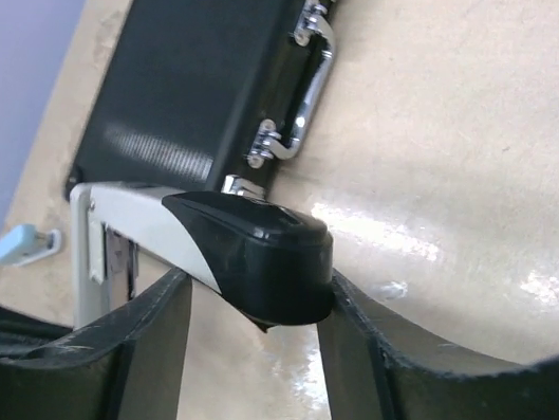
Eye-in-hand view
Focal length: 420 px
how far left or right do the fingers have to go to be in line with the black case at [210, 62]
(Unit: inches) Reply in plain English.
Probably 1.3 inches left.
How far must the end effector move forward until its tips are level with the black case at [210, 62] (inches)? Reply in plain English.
It's 8.4 inches.
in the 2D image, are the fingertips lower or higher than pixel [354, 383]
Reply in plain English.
The fingertips are higher in the 2D image.
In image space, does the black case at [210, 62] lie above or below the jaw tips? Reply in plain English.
The black case at [210, 62] appears above the jaw tips in the frame.
